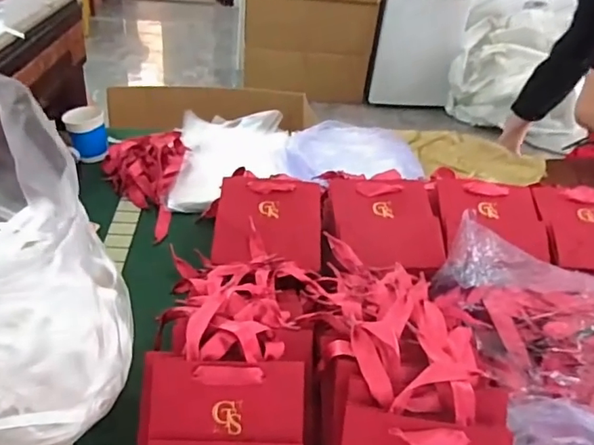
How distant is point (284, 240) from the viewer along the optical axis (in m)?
0.710

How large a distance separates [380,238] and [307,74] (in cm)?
185.4

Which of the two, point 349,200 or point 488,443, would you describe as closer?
point 488,443

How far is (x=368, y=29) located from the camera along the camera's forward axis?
233.3 centimetres

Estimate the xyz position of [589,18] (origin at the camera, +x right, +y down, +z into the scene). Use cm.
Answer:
(88.1, -61.6, 166.2)

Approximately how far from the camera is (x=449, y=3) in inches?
90.00

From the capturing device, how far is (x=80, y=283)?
1.441 ft

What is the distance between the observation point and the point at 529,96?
1937 millimetres

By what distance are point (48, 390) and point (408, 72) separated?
2.284 m

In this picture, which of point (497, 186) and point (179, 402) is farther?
point (497, 186)

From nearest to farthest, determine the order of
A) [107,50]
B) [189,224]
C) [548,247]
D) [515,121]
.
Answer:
1. [548,247]
2. [189,224]
3. [515,121]
4. [107,50]

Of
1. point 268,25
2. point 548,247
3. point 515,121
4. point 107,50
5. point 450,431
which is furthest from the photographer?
point 107,50

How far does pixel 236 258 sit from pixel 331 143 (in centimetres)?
36.5

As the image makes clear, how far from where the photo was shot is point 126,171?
0.857 meters

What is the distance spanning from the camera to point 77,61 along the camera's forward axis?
3.067 feet

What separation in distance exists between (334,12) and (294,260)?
6.149 ft

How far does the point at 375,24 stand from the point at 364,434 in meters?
2.141

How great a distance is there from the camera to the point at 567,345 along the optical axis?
587mm

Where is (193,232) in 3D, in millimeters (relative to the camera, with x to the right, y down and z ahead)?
(-160, 16, 817)

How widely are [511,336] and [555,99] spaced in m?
1.508

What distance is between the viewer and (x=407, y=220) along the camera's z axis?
2.418ft

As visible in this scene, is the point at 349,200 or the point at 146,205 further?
the point at 146,205

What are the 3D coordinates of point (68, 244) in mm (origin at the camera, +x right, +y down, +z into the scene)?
(-189, 18, 432)
